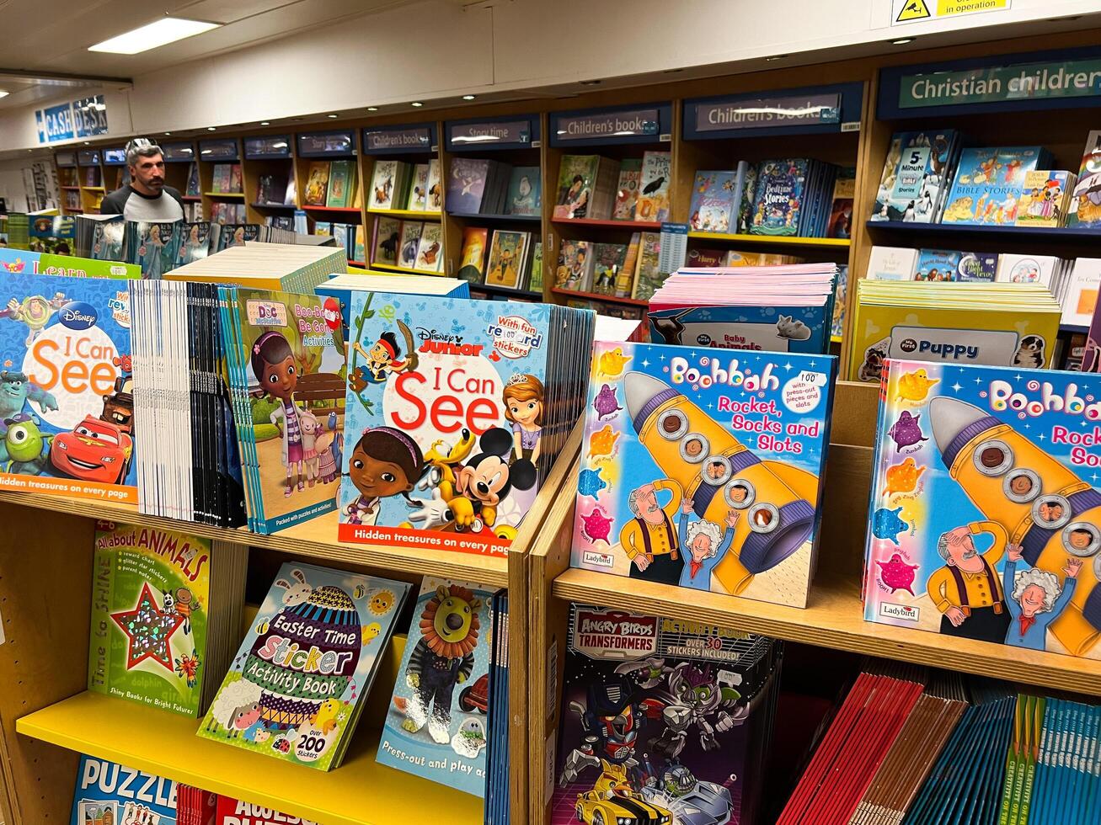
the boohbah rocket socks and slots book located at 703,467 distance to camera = 41.9 inches
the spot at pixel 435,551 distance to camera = 46.4 inches
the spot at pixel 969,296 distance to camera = 43.1 inches
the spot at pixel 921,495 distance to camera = 39.2 inches
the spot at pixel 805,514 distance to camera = 40.5 inches
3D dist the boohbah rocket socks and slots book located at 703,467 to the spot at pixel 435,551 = 13.0 inches
